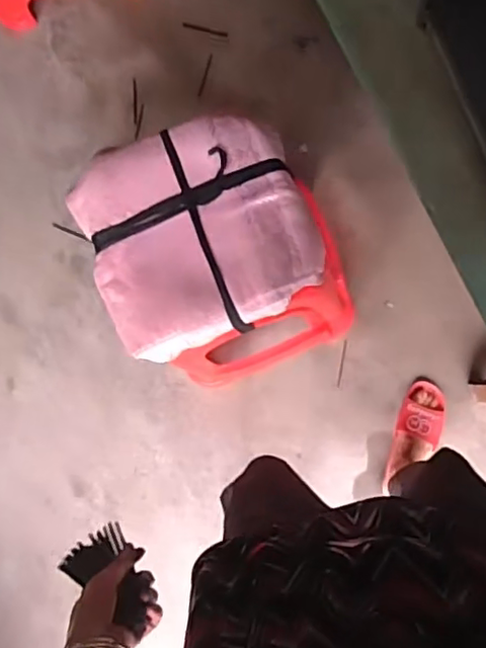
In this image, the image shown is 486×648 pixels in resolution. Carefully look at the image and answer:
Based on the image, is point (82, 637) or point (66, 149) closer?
point (82, 637)

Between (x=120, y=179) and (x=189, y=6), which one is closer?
(x=120, y=179)

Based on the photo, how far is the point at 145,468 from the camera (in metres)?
1.39

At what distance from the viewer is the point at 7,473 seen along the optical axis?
143.9 cm

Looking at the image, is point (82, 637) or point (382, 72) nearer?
point (82, 637)

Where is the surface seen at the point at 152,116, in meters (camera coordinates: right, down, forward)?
(-0.192, -0.458, 1.443)

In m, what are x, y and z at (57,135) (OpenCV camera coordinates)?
(-0.405, -0.417, 1.467)

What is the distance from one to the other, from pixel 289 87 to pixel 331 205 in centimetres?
29.5

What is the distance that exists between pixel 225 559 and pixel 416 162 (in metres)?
0.52

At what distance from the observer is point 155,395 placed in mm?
1379

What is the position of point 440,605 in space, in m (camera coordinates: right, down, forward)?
(0.120, 0.171, 0.350)

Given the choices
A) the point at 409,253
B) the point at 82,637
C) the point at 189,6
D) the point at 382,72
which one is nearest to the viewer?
the point at 82,637

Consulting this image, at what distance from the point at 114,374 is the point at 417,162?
0.85 metres

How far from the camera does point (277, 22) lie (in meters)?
1.43

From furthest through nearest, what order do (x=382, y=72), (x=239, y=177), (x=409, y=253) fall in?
(x=409, y=253) → (x=239, y=177) → (x=382, y=72)

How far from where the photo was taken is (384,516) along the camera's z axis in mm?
490

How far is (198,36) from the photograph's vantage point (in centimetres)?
145.5

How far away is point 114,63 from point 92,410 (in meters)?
0.77

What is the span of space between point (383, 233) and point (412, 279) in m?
0.12

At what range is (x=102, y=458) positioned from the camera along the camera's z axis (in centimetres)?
138.4

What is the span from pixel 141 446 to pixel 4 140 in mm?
755

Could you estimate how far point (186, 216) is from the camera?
2.961 feet

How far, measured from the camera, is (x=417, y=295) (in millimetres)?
1284
